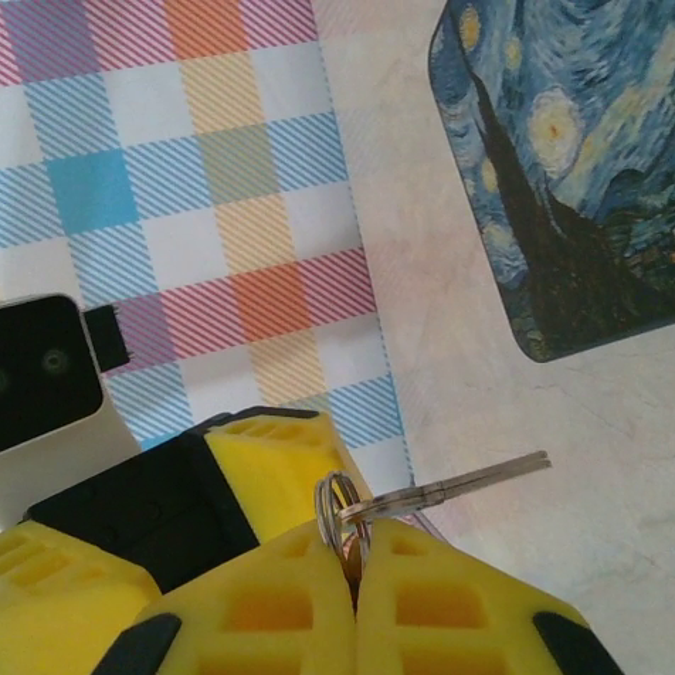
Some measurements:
For this image, determine the depth of the square blue tin near (607,156). I need it in cm. Round it. 14 centimeters.
Identify whether the square blue tin near (607,156) is left or right of the gripper in the image. Right.
In this wrist-cam shot, should you move up or down to point straight at the square blue tin near (607,156)? Up.
